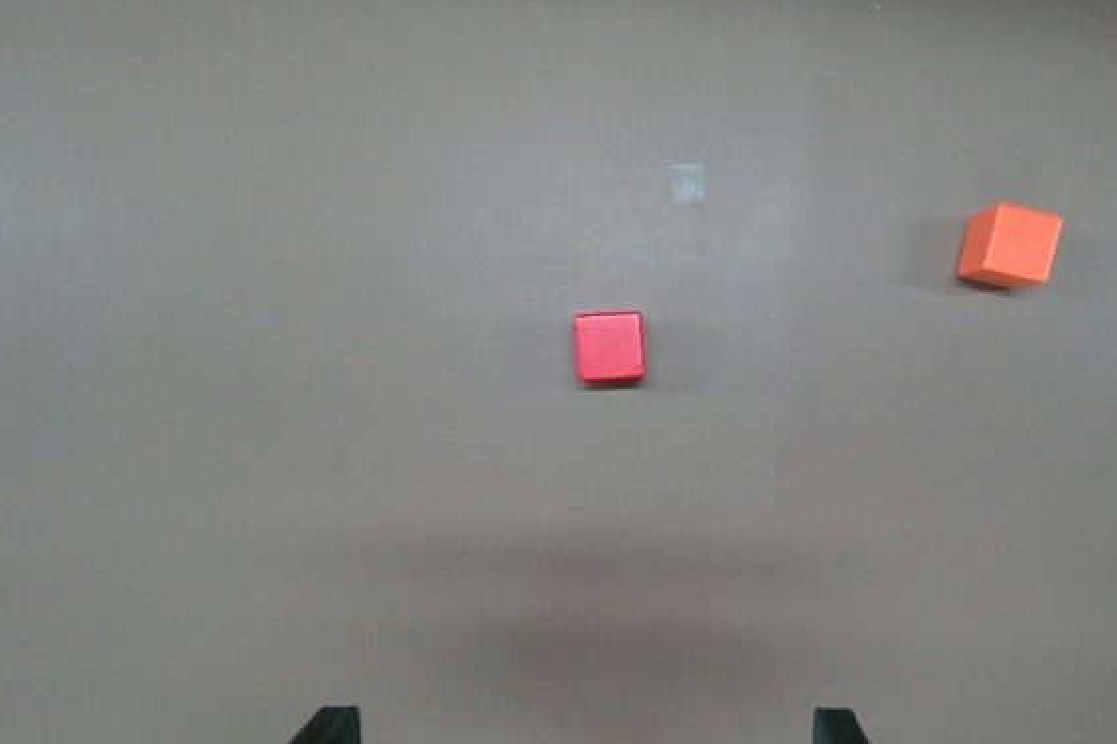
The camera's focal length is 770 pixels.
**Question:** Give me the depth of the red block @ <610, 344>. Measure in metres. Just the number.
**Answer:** 0.558

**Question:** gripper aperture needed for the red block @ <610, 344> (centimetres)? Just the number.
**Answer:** 5.2

